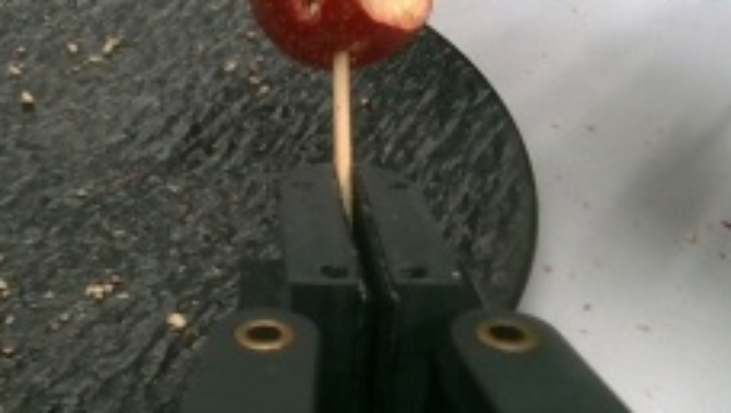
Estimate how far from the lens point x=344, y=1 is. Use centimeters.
9.5 centimeters
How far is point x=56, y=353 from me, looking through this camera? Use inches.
5.9 inches
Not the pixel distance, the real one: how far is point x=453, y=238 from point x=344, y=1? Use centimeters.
10.3 centimeters
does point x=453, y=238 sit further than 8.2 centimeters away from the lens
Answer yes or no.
Yes
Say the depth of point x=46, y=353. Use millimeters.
148 millimeters
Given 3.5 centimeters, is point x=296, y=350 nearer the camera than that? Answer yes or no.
No
